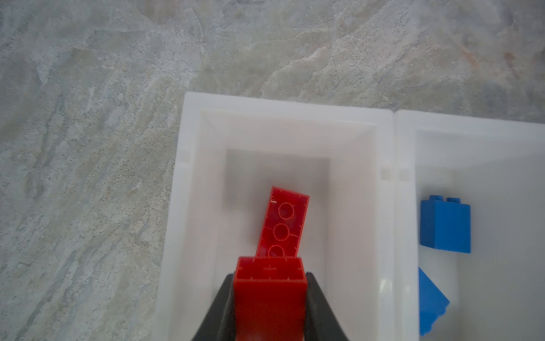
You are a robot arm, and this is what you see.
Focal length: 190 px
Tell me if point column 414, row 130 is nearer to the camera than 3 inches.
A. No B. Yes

A

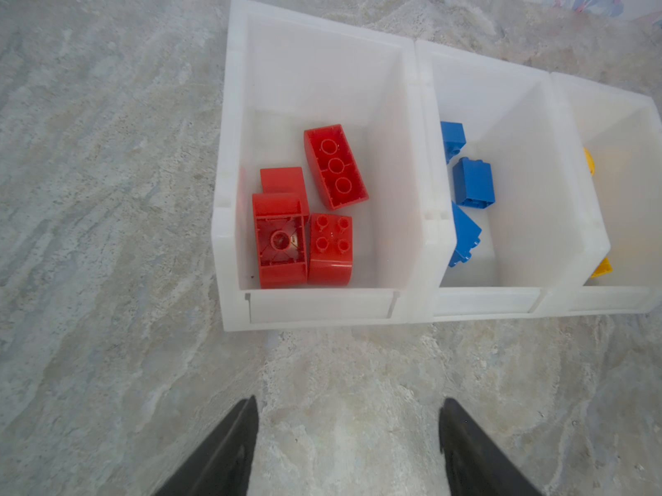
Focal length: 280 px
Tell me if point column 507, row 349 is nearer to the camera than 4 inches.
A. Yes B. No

B

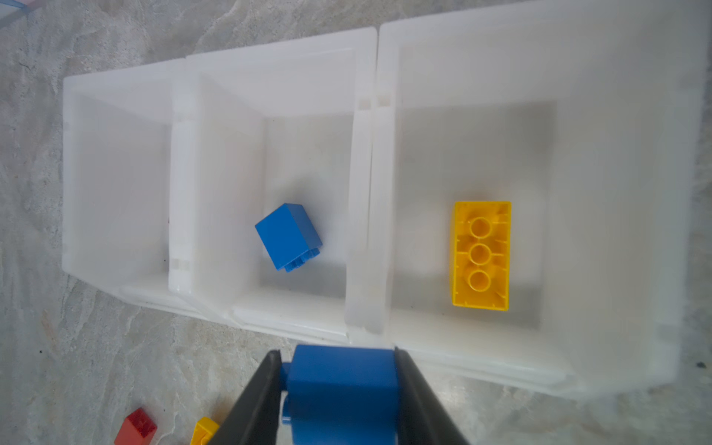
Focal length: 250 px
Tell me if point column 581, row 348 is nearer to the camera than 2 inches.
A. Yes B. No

B

